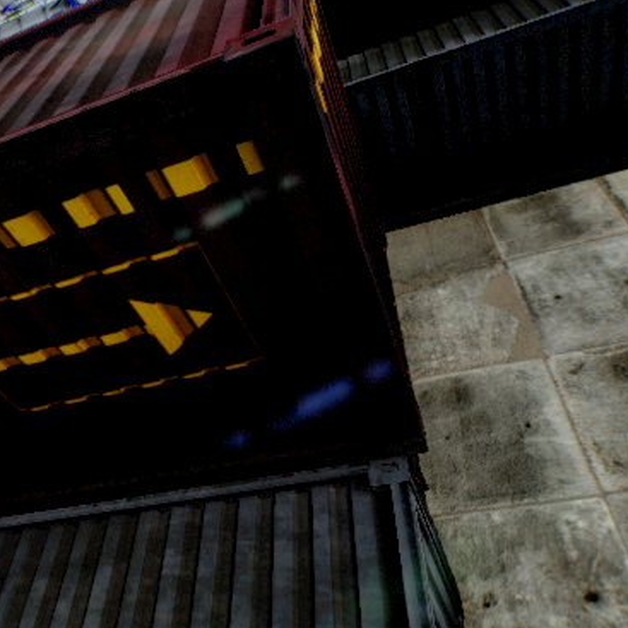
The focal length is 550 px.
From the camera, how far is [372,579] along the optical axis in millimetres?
3673

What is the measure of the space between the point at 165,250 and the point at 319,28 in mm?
2095

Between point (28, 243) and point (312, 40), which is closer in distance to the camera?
point (28, 243)

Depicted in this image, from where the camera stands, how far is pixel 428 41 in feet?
29.4

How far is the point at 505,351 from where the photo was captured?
8.05m

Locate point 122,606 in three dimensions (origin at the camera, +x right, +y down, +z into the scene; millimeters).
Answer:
(-1429, 2148, 4015)

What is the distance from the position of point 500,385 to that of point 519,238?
117 inches

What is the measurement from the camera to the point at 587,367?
753cm

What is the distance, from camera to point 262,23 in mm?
2188

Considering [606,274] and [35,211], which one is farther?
[606,274]

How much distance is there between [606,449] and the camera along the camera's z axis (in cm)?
676

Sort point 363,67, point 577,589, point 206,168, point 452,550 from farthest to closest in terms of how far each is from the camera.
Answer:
point 363,67
point 452,550
point 577,589
point 206,168

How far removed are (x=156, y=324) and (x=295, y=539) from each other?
195 centimetres

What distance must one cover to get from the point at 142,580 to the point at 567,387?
225 inches

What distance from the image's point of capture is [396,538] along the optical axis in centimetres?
383

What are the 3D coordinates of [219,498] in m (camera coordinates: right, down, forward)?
(-0.77, 1.46, 4.36)

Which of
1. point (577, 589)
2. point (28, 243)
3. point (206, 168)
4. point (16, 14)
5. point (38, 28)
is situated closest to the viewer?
point (206, 168)

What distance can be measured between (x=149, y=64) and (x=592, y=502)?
249 inches

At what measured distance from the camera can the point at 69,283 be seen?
2.86 m

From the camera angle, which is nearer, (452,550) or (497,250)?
(452,550)

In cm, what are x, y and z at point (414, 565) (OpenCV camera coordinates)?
(61, 156, 355)

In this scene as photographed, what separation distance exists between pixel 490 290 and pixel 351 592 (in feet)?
20.3

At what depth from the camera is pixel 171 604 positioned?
12.9 ft
